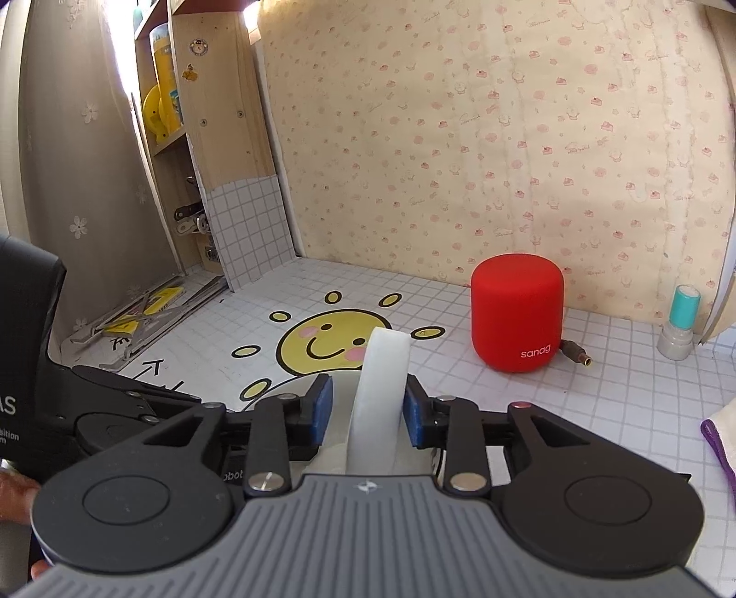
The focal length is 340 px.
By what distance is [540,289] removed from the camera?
0.229 metres

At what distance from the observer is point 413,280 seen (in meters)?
0.449

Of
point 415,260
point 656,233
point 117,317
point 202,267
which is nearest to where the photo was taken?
point 656,233

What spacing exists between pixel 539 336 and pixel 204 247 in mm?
577

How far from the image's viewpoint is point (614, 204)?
0.250 metres

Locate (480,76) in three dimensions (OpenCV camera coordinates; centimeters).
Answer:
(10.7, -21.6, 26.8)

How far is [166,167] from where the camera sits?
1.809 feet

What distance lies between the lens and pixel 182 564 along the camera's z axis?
33 millimetres

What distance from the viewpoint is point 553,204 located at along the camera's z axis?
0.292 metres

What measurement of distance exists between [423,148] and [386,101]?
0.234 feet

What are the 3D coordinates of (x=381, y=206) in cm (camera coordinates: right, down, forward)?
(1.6, -12.2, 43.9)

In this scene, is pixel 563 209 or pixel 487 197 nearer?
pixel 563 209

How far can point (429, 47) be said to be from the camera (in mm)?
281

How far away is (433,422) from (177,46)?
549mm

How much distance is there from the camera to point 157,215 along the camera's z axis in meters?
0.581

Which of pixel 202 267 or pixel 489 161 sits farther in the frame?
pixel 202 267

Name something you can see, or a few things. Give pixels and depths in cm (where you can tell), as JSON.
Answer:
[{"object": "cable plug", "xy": [577, 354]}, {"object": "white sponge", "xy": [378, 391], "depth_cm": 10.9}, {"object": "bowl", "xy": [340, 391]}, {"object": "teal-capped stamp", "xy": [681, 322]}]

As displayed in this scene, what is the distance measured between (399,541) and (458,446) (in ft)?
0.100
